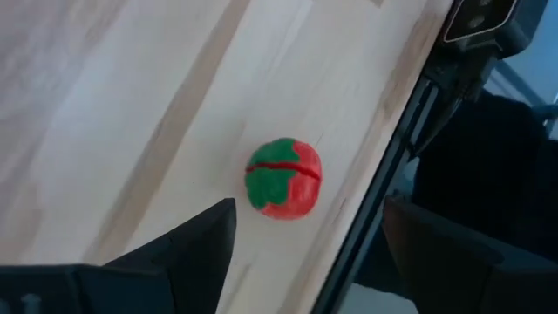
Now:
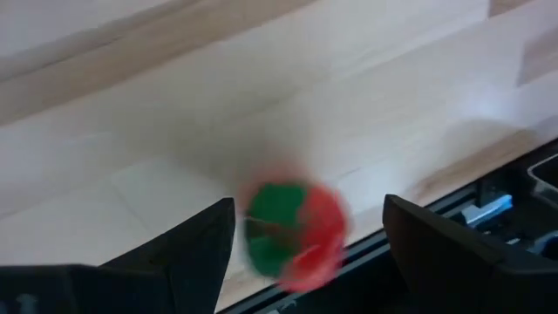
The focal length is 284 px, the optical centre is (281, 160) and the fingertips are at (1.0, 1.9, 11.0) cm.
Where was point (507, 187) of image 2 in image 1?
[447, 60]
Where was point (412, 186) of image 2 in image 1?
[375, 111]
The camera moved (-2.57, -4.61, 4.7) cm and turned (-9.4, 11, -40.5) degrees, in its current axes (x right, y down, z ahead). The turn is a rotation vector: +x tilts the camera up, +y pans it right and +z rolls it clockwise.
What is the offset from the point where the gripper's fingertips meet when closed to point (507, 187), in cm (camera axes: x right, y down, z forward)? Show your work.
Match in image 1: (447, 60)
Lens distortion: small
Corrected for the turn = (447, 60) rotated by (9.4, -11, 40.5) degrees = (426, 131)
Parallax in x = 426 - 507 = -81 px
Pixels from centre = 426 - 281 = 145 px
Depth = (focal length × move right - pixels from centre × move ahead) / parallax = (284 × (-2.57) - 145 × 4.7) / (-81) = (-729.88 - 681.5) / (-81) = -1411.38 / (-81) = 17.4 cm
Right of the camera ≈ 14.1 cm
Down from the camera ≈ 1.7 cm
Offset = (right, down, depth) - fingertips = (14.1, 1.7, 17.4) - (1.0, 1.9, 11.0) = (13.1, -0.2, 6.4) cm
Between the fingers? no
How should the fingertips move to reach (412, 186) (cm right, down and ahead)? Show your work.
Match in image 1: (375, 111)
Lens distortion: small
Corrected for the turn = (375, 111) rotated by (9.4, -11, 40.5) degrees = (347, 123)
Parallax in x = 347 - 412 = -65 px
Pixels from centre = 347 - 281 = 66 px
Depth = (focal length × move right - pixels from centre × move ahead) / parallax = (284 × (-2.57) - 66 × 4.7) / (-65) = (-729.88 - 310.2) / (-65) = -1040.08 / (-65) = 16.0 cm
Right of the camera = (x - centre x) × depth / focal length = (412 - 281) × 16.0 / 284 = 7.4 cm
Down from the camera = (y - centre y) × depth / focal length = (186 - 160) × 16.0 / 284 = 1.5 cm
Offset = (right, down, depth) - fingertips = (7.4, 1.5, 16.0) - (1.0, 1.9, 11.0) = (6.4, -0.4, 5.0) cm
Between the fingers? no
